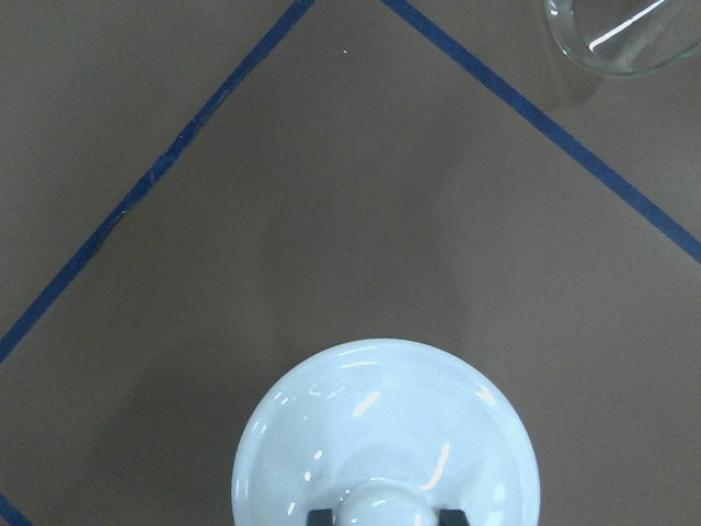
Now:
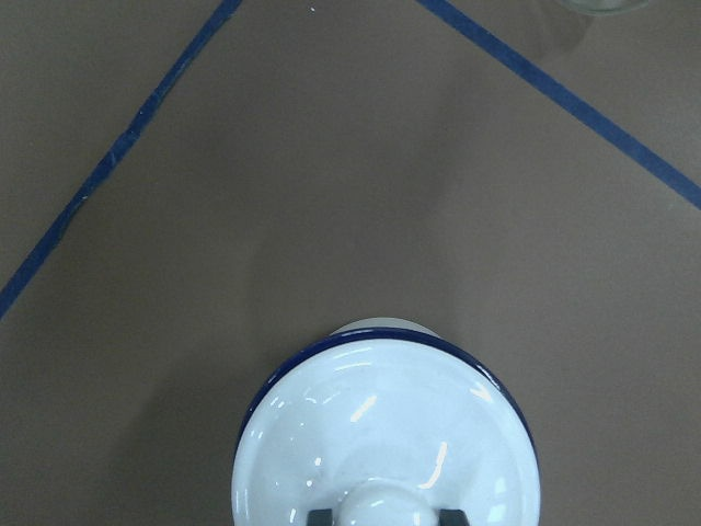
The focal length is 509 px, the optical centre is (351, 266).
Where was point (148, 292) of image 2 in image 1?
[176, 302]
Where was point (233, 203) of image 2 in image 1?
[261, 225]
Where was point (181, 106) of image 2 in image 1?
[218, 133]
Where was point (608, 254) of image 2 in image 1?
[605, 295]
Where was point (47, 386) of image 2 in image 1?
[77, 383]
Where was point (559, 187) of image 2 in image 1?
[563, 230]
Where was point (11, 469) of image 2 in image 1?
[38, 458]
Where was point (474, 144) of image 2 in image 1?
[487, 185]
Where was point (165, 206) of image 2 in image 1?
[198, 224]
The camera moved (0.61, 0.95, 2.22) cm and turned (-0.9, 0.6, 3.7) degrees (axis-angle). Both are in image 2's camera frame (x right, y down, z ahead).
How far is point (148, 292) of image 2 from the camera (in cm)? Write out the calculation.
In image 1: (176, 302)
Lens distortion: small
Without the rotation = (176, 302) rotated by (0.9, -0.6, -3.7) degrees = (173, 306)
Disparity in x = 173 - 148 = 25 px
Pixels from centre = 173 - 351 = -178 px
Depth = (focal length · move right - pixels from centre · move ahead) / disparity = (509 · 0.61 - (-178) · 2.22) / 25 = (310.49 - (-395.16)) / 25 = 705.65 / 25 = 28.2 cm
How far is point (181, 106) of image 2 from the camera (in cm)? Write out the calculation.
In image 1: (218, 133)
Lens distortion: small
Without the rotation = (218, 133) rotated by (0.9, -0.6, -3.7) degrees = (203, 133)
Disparity in y = 133 - 106 = 27 px
Pixels from centre = 133 - 266 = -133 px
Depth = (focal length · move down - pixels from centre · move ahead) / disparity = (509 · 0.95 - (-133) · 2.22) / 27 = (483.55 - (-295.26)) / 27 = 778.81 / 27 = 28.8 cm
